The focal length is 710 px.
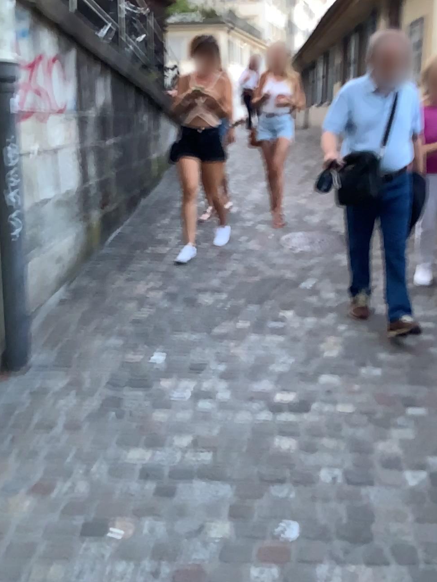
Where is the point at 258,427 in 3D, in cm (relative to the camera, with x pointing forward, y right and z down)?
(280, 16, 53)

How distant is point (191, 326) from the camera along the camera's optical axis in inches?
151

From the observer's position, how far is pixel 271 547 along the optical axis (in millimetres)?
2118

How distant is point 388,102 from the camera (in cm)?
365

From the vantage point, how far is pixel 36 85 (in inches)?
150

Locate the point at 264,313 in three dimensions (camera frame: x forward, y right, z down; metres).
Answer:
(4.05, 0.27, 0.13)

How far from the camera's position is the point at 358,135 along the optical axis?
3681 millimetres

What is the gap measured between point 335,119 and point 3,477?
2446 millimetres

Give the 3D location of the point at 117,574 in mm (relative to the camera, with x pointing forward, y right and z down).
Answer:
(2004, -272, 766)

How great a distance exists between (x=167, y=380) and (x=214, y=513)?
3.23 feet

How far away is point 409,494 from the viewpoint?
94.1 inches

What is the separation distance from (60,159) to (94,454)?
7.35 ft

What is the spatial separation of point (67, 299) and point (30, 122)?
1069mm

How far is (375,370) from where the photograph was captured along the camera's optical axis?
3.34m

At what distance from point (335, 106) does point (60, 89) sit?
1.65m

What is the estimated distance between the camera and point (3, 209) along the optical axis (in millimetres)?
3170

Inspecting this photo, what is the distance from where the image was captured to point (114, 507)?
2.29 m
